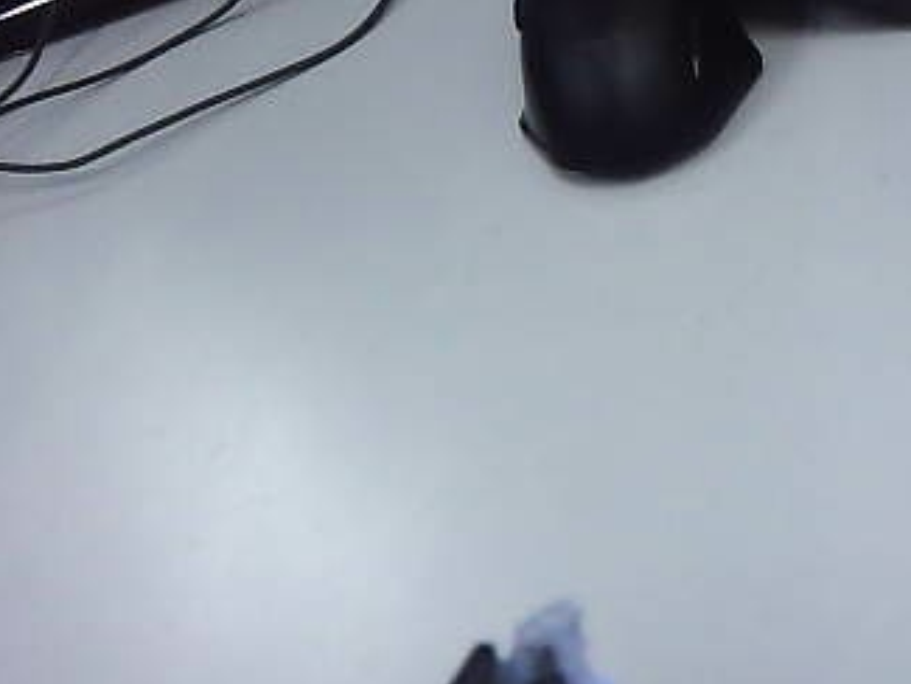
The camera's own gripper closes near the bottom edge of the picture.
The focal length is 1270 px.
Approach-axis distance from fingertips to the all-black matte mouse seen at (634, 40), please. [centimetres]
=> around 23.5 cm
Lateral shift needed to align the end effector with the all-black matte mouse seen at (634, 40)? [centimetres]
=> 0.5 cm to the right
